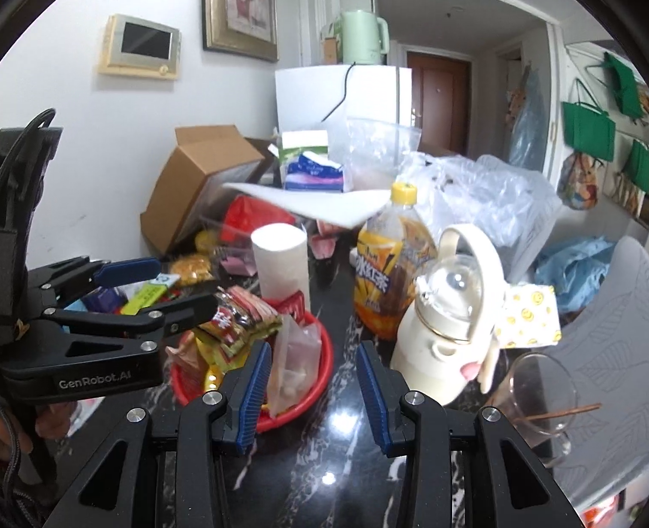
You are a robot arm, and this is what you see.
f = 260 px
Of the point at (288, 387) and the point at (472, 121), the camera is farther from the point at (472, 121).
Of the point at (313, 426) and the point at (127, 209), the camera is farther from the point at (127, 209).
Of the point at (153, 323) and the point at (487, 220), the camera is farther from the point at (487, 220).
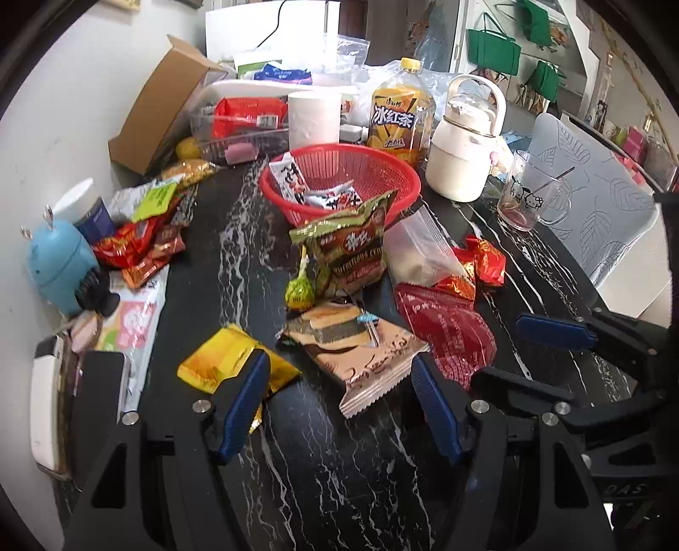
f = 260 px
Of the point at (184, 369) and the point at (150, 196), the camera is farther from the point at (150, 196).
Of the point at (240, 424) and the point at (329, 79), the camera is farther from the point at (329, 79).
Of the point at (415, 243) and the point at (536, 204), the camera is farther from the point at (536, 204).
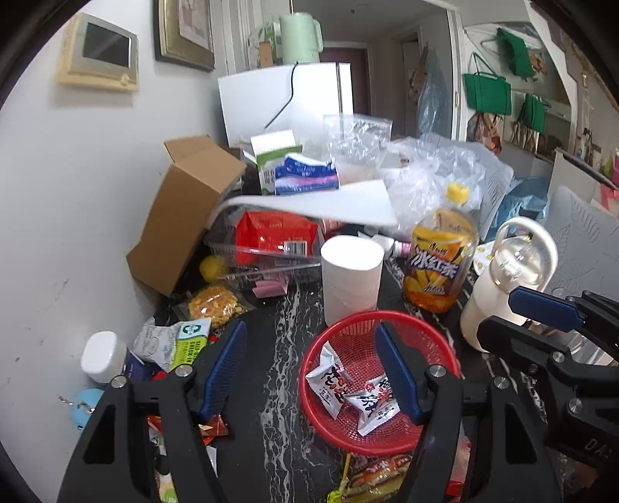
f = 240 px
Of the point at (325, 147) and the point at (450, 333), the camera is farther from the point at (325, 147).
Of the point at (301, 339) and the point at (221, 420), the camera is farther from the point at (301, 339).
